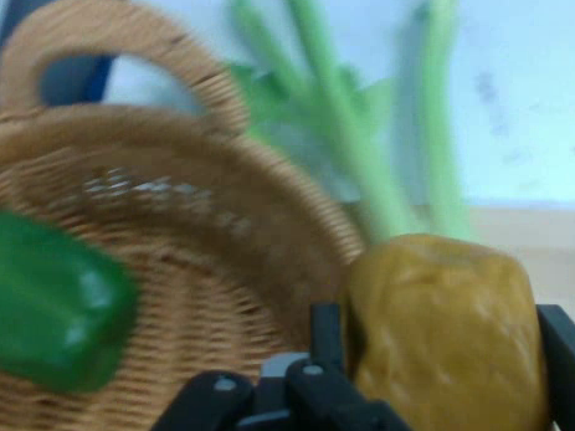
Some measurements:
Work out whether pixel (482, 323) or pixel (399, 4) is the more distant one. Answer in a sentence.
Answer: Of the pair pixel (482, 323) and pixel (399, 4), the one farther out is pixel (399, 4).
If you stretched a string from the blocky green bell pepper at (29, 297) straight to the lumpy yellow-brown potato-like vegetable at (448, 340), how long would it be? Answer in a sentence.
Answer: The lumpy yellow-brown potato-like vegetable at (448, 340) lies at a distance from the blocky green bell pepper at (29, 297) of about 19.3 cm.
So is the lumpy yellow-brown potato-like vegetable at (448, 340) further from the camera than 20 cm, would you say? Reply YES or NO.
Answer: NO
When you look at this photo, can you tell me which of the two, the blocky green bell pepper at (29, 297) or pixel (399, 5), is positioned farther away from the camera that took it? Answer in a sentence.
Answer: Measured from the camera, the farther of the blocky green bell pepper at (29, 297) and pixel (399, 5) is pixel (399, 5).
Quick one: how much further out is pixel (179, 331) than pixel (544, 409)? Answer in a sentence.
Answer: Measured from the camera, pixel (179, 331) sits behind pixel (544, 409) by 19.2 cm.
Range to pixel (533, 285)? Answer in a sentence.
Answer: The camera sees pixel (533, 285) at a depth of 34.0 cm.
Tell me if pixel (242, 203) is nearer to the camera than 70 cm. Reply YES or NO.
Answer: YES
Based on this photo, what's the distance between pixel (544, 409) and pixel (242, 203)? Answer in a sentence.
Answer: A straight line from pixel (544, 409) to pixel (242, 203) would be 19.7 cm long.
